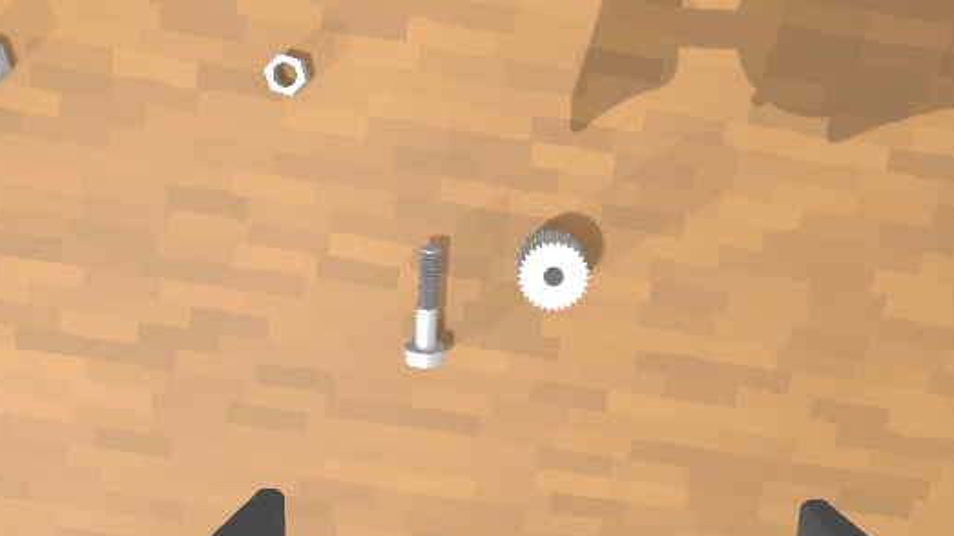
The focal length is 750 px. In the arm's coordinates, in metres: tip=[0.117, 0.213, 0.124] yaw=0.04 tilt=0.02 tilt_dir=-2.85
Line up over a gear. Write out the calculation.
Gear: at (553, 281)
Going straight down, the gripper lands at: (526, 279)
Gap right in the picture ≈ 0.010 m
Gap up in the picture ≈ -0.002 m
Picture right, in the arm's axes = (cos(yaw), sin(yaw)) = (cos(0.04), sin(0.04)) = (0.999, 0.040)
Picture up, in the arm's axes = (-sin(yaw), cos(yaw)) = (-0.040, 0.999)
Move = gap right * picture right + gap up * picture up = 0.010 * (0.999, 0.040) + (-0.002) * (-0.040, 0.999) = (0.010, -0.002) m
Goal = tip + move = (0.117, 0.213) + (0.010, -0.002) = (0.127, 0.211) m
Length of the move = sqrt(0.010^2 + (-0.002)^2) = 0.010 m
Lined up to begin with (within 0.02 m)? 0.010 < 0.02, so yes
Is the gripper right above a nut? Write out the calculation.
Nut: at (278, 82)
Going straight down, the gripper lands at: (526, 279)
Gap right in the picture ≈ -0.091 m
Gap up in the picture ≈ 0.065 m
Picture right, in the arm's axes = (cos(yaw), sin(yaw)) = (cos(0.04), sin(0.04)) = (0.999, 0.040)
Picture up, in the arm's axes = (-sin(yaw), cos(yaw)) = (-0.040, 0.999)
Move = gap right * picture right + gap up * picture up = -0.091 * (0.999, 0.040) + 0.065 * (-0.040, 0.999) = (-0.094, 0.061) m
Goal = tip + move = (0.117, 0.213) + (-0.094, 0.061) = (0.023, 0.274) m
Length of the move = sqrt((-0.094)^2 + 0.061^2) = 0.112 m
Lined up (within 0.02 m)? 0.112 >= 0.02, so no
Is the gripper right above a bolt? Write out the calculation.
Bolt: at (427, 314)
Going straight down, the gripper lands at: (526, 279)
Gap right in the picture ≈ -0.036 m
Gap up in the picture ≈ -0.019 m
Picture right, in the arm's axes = (cos(yaw), sin(yaw)) = (cos(0.04), sin(0.04)) = (0.999, 0.040)
Picture up, in the arm's axes = (-sin(yaw), cos(yaw)) = (-0.040, 0.999)
Move = gap right * picture right + gap up * picture up = -0.036 * (0.999, 0.040) + (-0.019) * (-0.040, 0.999) = (-0.035, -0.020) m
Goal = tip + move = (0.117, 0.213) + (-0.035, -0.020) = (0.082, 0.193) m
Length of the move = sqrt((-0.035)^2 + (-0.020)^2) = 0.040 m
Lined up (within 0.02 m)? 0.040 >= 0.02, so no
